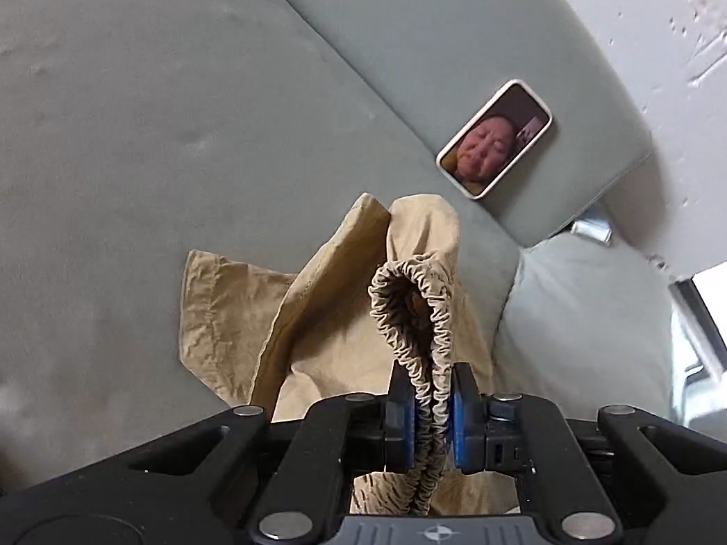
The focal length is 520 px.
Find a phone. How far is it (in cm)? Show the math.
Pixel: (512, 119)
Endpoints: (453, 181), (537, 96)
Span in pixels = sqrt((537 - 453)**2 + (181 - 96)**2) = 120 px
Real span ~ 17.4 cm
Distance from the camera = focal length * real span / span in pixels = 520 * 17.4 / 120 = 75.4 cm
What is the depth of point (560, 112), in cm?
73.0
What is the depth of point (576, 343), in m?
0.64
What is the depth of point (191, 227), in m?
0.36
